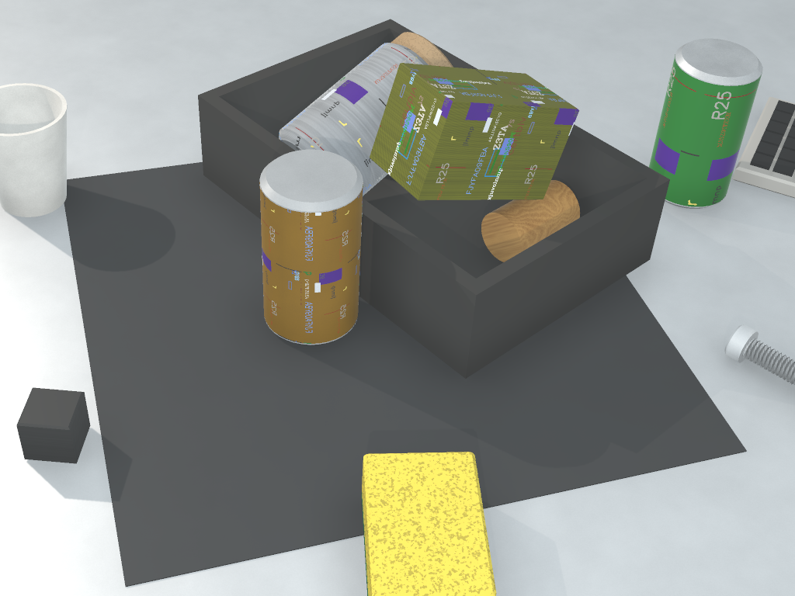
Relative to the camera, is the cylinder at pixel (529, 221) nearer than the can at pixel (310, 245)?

nope

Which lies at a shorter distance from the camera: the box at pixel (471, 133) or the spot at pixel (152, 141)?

box at pixel (471, 133)

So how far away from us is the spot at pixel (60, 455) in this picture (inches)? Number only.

28

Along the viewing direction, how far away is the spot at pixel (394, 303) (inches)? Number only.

32

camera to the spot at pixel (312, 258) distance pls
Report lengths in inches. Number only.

30

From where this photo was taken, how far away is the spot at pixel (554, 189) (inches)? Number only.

35

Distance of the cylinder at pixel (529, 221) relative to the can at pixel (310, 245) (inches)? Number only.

8

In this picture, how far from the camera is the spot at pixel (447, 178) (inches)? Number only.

32

